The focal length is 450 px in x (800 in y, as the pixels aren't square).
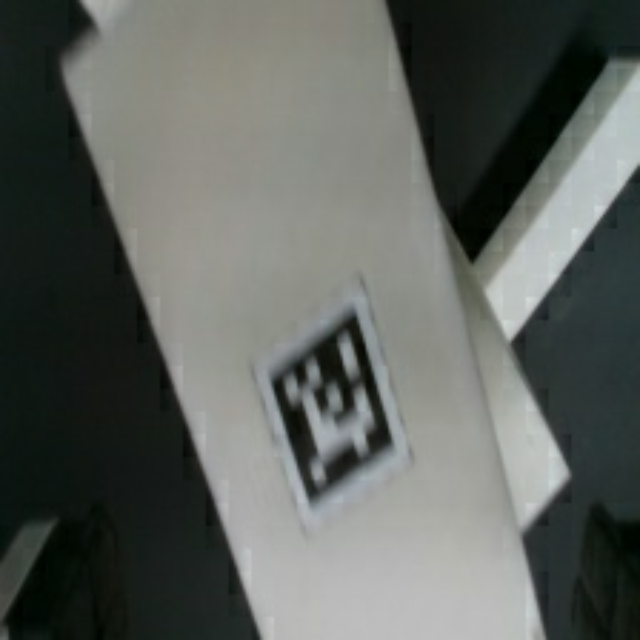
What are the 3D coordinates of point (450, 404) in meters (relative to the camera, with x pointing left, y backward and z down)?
(-0.025, -0.091, 0.010)

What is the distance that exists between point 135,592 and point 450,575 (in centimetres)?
23.0

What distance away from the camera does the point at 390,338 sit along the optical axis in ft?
0.29

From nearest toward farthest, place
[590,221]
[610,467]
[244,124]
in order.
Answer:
1. [244,124]
2. [590,221]
3. [610,467]

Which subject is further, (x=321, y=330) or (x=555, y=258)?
(x=555, y=258)

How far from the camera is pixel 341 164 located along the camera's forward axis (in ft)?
0.28

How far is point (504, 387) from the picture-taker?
0.413 ft

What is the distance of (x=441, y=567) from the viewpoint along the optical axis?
9.7 centimetres

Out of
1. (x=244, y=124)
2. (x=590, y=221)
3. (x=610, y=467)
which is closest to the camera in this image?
(x=244, y=124)

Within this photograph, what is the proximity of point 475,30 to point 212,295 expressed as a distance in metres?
0.19

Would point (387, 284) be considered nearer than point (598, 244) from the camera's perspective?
Yes

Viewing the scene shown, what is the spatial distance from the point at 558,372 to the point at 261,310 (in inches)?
8.75

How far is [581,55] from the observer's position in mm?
228

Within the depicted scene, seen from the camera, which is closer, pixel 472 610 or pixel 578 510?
pixel 472 610

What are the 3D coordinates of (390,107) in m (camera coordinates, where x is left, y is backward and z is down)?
(-0.012, -0.083, -0.021)

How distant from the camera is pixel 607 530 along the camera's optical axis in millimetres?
74

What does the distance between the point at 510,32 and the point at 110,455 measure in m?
0.25

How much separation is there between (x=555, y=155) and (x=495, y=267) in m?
0.04

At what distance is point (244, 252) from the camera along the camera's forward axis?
8.9 cm

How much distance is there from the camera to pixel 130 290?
0.784 ft

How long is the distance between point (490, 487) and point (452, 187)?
0.532 feet

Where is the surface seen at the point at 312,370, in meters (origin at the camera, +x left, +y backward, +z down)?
(0.002, -0.092, 0.006)

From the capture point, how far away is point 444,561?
0.318 ft
